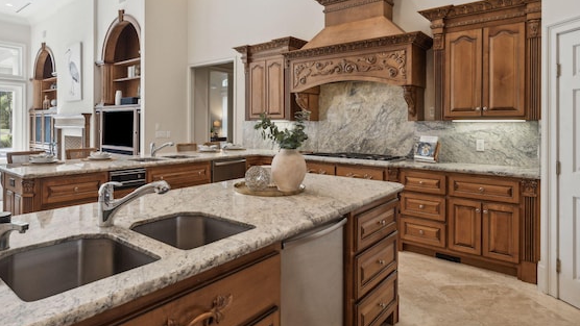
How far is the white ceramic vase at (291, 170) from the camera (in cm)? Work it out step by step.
Opposite edges: (288, 148), (288, 192)
Actual size ≈ 25.8 cm
Size in pixels = 192 − 148 = 44 px
Focal length ≈ 360 px
Depth = focal length × actual size / size in pixels = 360 × 25.8 / 44 = 211.1 cm
